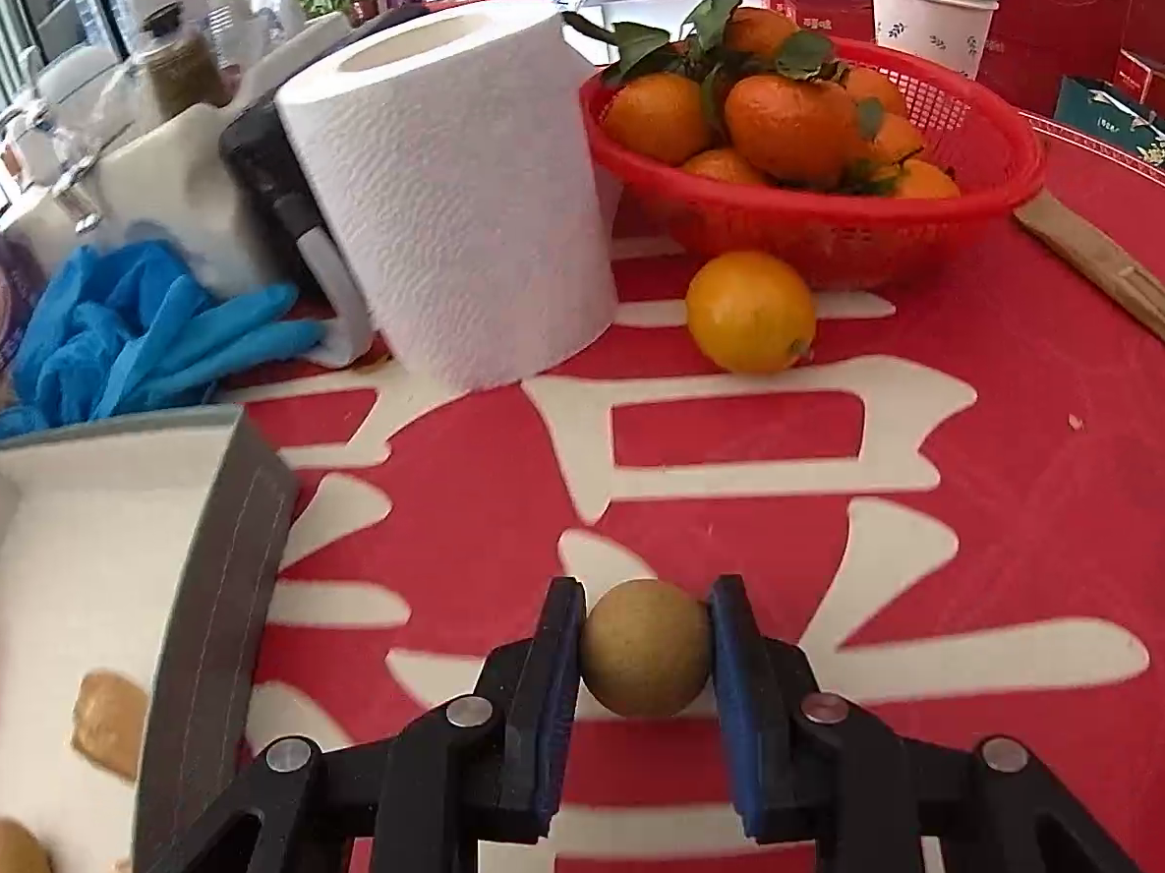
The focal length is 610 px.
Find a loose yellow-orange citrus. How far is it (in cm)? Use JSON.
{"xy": [749, 312], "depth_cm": 15.5}
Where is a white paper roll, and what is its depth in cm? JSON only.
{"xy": [462, 187], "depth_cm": 13.4}
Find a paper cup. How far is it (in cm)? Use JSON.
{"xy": [934, 20], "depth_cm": 22.1}
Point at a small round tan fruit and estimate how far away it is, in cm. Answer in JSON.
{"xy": [646, 651], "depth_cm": 10.2}
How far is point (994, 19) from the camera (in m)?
0.865
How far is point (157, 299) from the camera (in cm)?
18.1
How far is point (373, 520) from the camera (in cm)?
15.7
